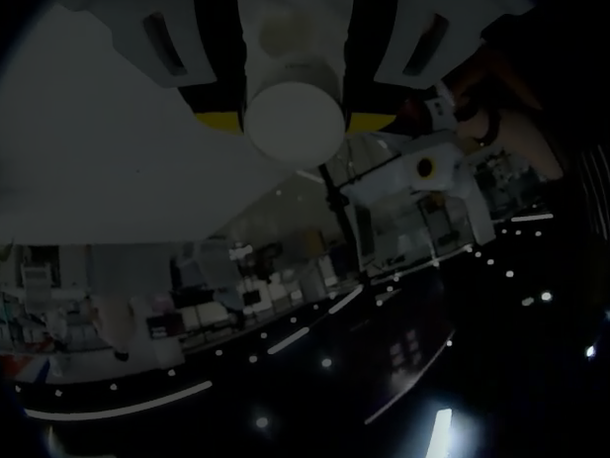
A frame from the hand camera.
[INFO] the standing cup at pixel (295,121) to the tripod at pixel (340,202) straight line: 71 cm
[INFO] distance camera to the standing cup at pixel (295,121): 9 cm
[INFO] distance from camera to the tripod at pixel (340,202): 78 cm
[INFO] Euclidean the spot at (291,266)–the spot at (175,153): 506 cm
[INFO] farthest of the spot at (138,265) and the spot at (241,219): the spot at (241,219)
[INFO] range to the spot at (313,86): 8 cm
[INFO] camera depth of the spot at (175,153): 41 cm
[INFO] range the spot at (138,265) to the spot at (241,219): 269 cm
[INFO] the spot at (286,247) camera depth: 539 cm
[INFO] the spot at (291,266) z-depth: 534 cm
